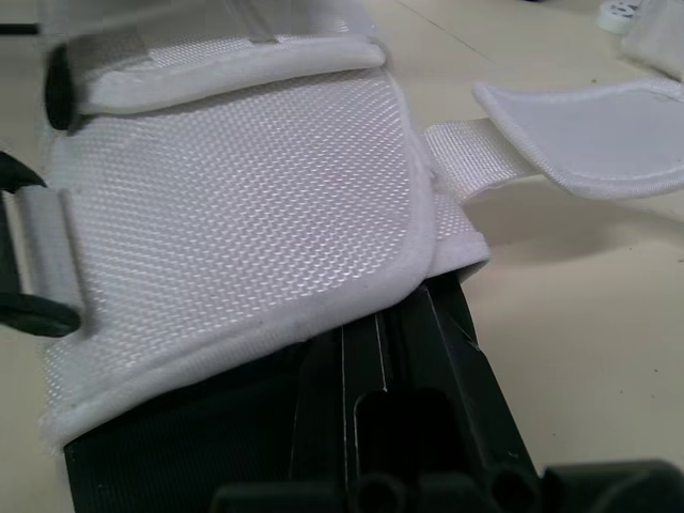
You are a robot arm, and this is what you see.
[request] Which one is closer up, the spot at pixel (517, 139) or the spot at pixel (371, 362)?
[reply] The spot at pixel (371, 362).
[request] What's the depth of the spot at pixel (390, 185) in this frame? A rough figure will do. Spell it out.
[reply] Eighty-four millimetres.
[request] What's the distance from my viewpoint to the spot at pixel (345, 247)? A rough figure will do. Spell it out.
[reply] Seventy-three millimetres.
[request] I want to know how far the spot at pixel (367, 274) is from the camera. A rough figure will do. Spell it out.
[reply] Sixty-nine millimetres.
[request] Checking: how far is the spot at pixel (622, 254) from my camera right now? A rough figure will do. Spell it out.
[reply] One hundred fifty-one millimetres.
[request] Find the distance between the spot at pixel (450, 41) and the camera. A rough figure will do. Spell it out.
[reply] Two hundred ninety-two millimetres.
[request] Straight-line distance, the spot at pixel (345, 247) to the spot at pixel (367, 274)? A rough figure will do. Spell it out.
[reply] Seven millimetres.
